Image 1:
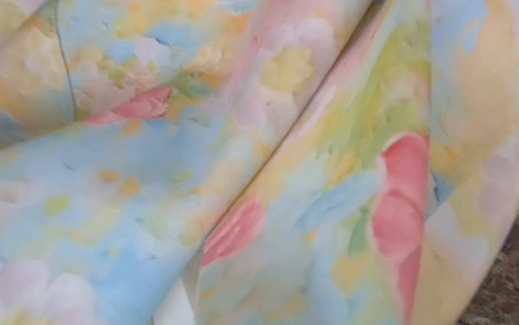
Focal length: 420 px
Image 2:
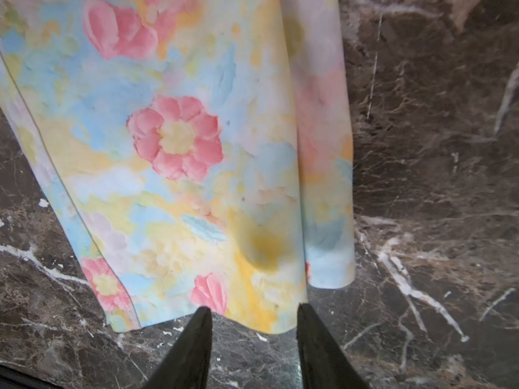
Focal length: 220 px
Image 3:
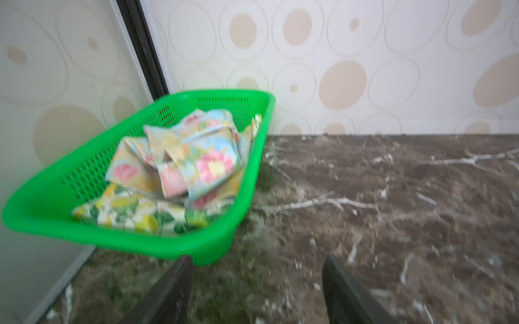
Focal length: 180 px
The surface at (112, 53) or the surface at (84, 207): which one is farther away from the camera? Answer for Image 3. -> The surface at (112, 53)
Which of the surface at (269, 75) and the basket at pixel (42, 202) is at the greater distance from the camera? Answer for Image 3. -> The surface at (269, 75)
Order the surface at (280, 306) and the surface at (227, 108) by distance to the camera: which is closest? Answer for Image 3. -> The surface at (280, 306)
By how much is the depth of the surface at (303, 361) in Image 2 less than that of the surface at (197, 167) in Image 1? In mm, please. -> 67 mm
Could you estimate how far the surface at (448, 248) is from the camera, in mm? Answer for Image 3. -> 222 mm
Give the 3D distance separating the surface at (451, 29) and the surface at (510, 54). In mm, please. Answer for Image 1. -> 30 mm
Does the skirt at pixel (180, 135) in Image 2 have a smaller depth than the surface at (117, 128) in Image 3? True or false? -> True
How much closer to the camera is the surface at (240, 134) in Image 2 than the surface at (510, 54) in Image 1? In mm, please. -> 54 mm
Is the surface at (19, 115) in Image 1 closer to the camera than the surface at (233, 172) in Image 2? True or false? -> False
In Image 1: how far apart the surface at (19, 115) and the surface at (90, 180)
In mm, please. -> 83 mm
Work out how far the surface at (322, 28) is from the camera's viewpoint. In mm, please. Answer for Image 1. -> 161 mm
